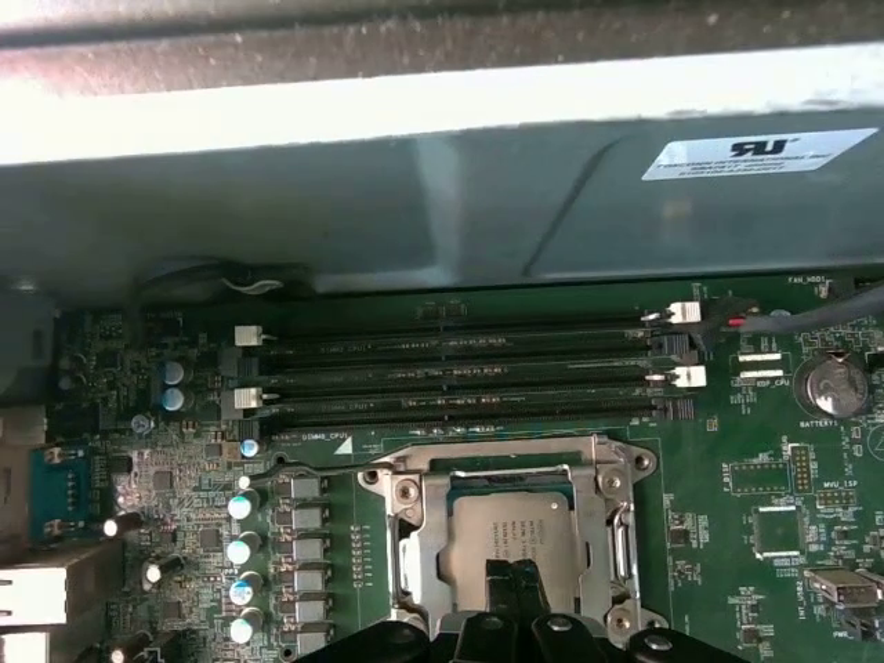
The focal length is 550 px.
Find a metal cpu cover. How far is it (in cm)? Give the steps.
Pixel: (464, 514)
Endpoints: (388, 552), (634, 538)
Size in pixels = sqrt((634 - 388)**2 + (552 - 538)**2) = 246 px
Real size ~ 8.2 cm
Depth = focal length * real size / size in pixels = 550 * 8.2 / 246 = 18.3 cm
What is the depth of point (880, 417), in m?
0.189
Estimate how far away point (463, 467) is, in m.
0.189
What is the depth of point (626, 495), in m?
0.184
